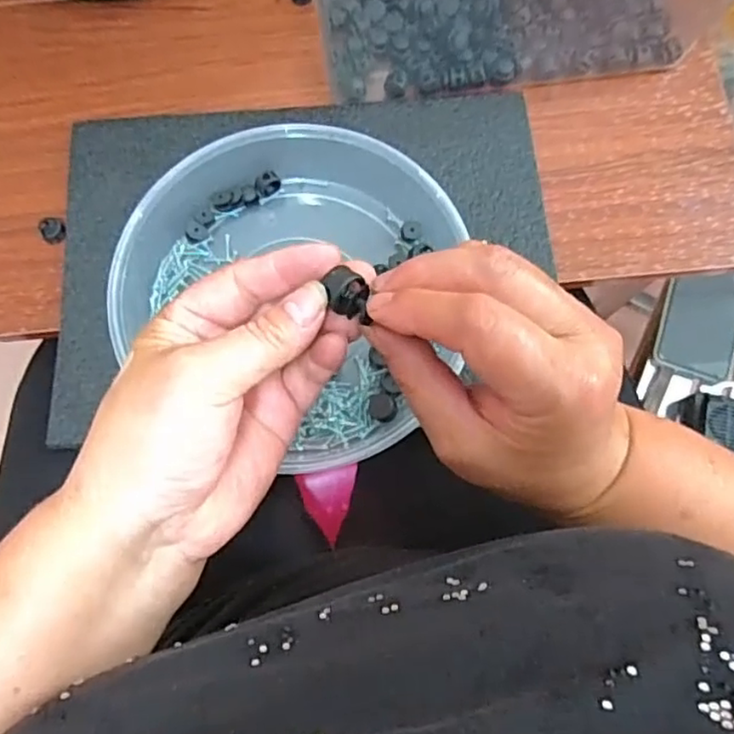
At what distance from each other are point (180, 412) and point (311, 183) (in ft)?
0.963

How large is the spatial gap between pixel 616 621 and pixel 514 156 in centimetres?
38.3

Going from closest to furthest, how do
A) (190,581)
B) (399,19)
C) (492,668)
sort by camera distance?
(492,668)
(190,581)
(399,19)

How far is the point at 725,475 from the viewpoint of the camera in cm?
25.9

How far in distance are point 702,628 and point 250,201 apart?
1.266 ft

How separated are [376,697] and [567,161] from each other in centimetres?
43.6

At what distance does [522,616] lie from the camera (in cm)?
17.4

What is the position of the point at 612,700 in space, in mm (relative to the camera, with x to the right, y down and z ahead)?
(54, 74, 146)

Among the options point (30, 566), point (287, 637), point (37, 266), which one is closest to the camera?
point (287, 637)

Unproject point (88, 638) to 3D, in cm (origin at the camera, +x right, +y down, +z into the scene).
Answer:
(-9.8, 9.5, 22.0)

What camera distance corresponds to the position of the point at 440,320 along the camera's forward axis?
20.9 cm

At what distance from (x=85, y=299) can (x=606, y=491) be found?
1.160 feet

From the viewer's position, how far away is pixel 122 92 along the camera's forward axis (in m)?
0.513

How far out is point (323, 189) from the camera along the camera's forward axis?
465 millimetres

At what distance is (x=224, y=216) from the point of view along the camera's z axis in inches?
17.91

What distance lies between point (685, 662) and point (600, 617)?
21 mm

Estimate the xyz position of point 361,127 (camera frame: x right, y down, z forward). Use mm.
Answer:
(-5, -182, 484)

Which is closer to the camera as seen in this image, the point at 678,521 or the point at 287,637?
the point at 287,637

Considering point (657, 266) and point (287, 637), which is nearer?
point (287, 637)

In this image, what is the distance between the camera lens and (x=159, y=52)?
20.87 inches

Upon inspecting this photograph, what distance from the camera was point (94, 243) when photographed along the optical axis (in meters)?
0.449

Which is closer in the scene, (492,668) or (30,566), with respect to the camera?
(492,668)

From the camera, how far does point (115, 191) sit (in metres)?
0.465
